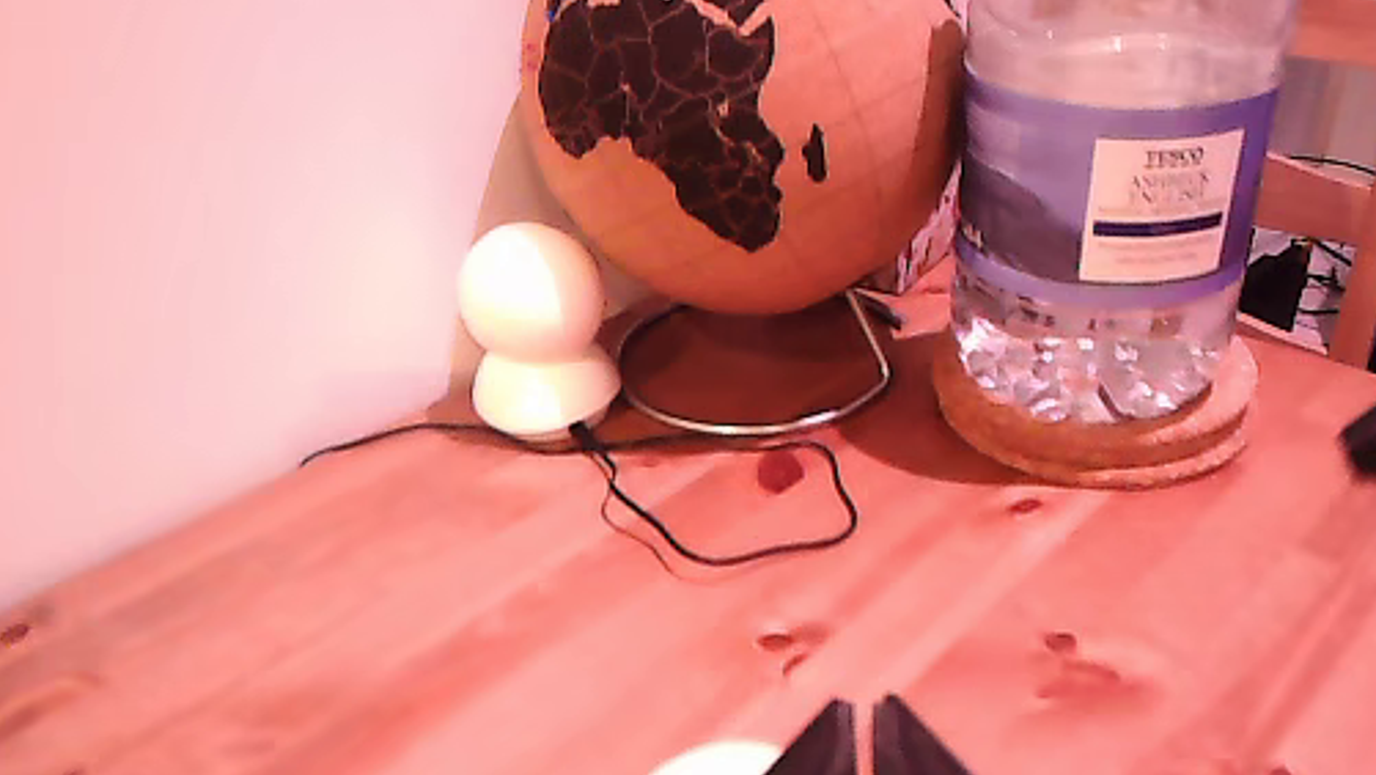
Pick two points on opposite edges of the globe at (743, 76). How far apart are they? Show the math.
Actual size ≈ 22.5 cm
Edge pixels: (523, 58), (955, 94)
Size in the image = sqrt((955 - 523)^2 + (94 - 58)^2) = 433 px
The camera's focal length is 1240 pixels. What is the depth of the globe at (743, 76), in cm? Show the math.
Depth = focal length * actual size / size in the image = 1240 * 22.5 / 433 = 64.4 cm
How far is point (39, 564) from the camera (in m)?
0.605
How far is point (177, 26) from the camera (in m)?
0.563
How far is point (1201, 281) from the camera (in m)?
0.620
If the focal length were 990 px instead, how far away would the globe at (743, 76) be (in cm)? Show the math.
Depth = focal length * actual size / size in the image = 990 * 22.5 / 433 = 51.4 cm
